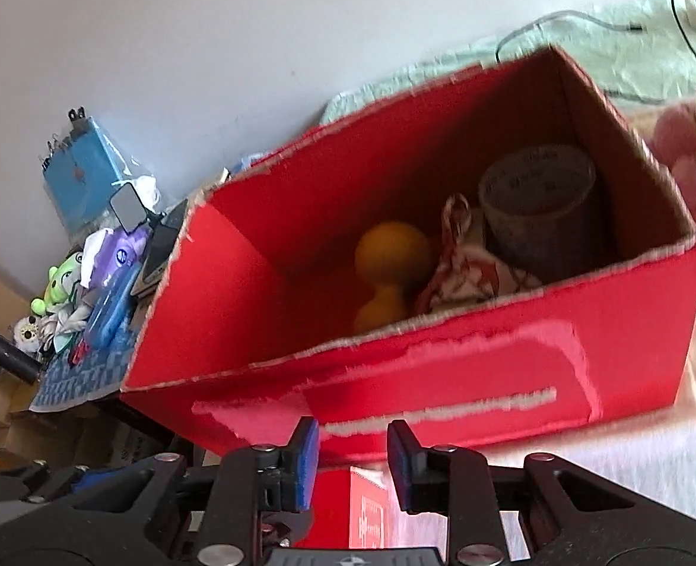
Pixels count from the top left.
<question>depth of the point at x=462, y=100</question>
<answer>25cm</answer>
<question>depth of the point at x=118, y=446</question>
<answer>104cm</answer>
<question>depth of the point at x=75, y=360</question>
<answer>62cm</answer>
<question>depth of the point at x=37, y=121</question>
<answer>70cm</answer>
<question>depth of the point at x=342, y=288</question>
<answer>35cm</answer>
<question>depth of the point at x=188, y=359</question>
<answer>27cm</answer>
